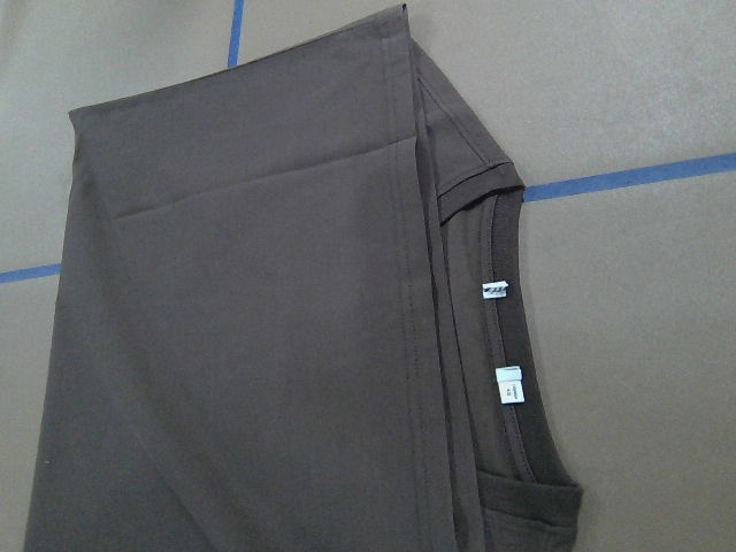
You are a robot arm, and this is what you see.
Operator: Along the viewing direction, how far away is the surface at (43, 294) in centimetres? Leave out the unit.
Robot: 45.5
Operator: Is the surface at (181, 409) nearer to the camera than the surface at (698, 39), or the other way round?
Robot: surface at (698, 39)
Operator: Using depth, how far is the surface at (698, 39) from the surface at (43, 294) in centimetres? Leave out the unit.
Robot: 51.8
